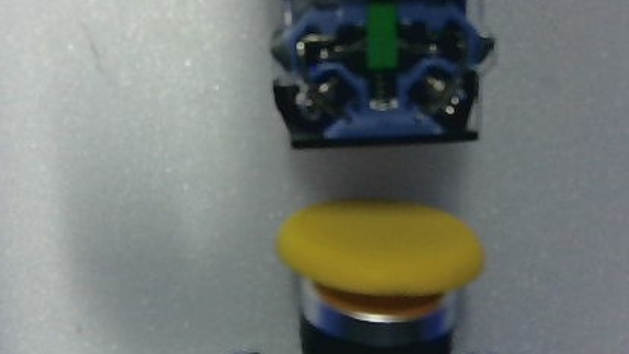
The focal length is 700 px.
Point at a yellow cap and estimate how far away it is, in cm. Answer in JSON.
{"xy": [371, 248], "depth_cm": 12.7}
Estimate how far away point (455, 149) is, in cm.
15.2
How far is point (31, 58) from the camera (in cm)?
14.4
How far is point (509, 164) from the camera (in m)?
0.15
